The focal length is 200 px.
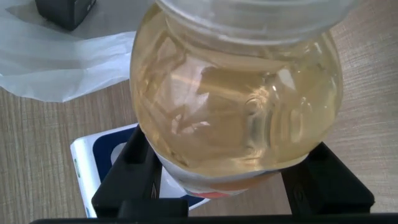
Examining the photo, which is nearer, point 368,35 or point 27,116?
point 27,116

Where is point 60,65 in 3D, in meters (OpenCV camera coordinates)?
(-0.136, -0.045, 0.198)

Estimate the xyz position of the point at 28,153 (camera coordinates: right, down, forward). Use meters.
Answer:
(-0.160, 0.039, 0.191)

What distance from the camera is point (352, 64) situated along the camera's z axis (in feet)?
1.06

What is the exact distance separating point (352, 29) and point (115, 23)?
354 millimetres

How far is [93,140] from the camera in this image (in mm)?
169

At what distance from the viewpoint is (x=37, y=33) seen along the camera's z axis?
0.21m

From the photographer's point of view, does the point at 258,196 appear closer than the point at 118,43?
No

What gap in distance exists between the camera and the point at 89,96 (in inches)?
9.00

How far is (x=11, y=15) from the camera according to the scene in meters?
0.19

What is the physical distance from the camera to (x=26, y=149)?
0.19m

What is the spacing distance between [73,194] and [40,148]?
0.06m

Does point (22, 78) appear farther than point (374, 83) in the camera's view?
No

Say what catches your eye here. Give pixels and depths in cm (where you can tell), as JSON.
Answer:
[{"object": "bottle", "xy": [239, 99]}, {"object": "scanner", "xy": [102, 162], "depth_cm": 16.8}]

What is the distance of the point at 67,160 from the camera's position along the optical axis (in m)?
0.20

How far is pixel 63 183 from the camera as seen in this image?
7.82 inches

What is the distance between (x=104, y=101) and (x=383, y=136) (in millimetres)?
395

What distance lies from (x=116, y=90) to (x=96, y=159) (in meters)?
0.10
